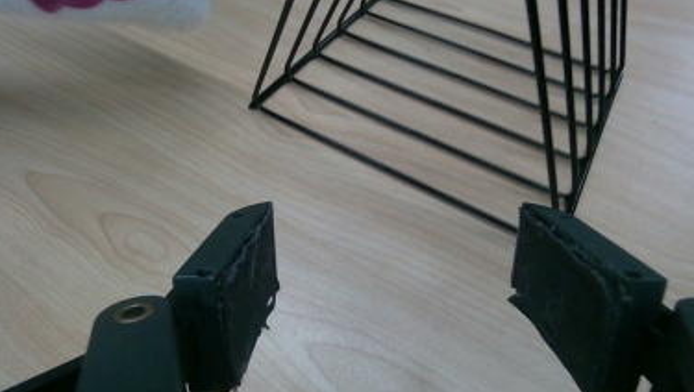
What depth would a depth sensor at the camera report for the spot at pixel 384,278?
18.6 centimeters
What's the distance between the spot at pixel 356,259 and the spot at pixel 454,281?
4.7 centimeters
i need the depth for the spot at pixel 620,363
6.7 centimeters
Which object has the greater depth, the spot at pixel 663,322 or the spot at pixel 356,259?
The spot at pixel 356,259
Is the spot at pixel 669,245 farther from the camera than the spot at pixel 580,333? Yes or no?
Yes
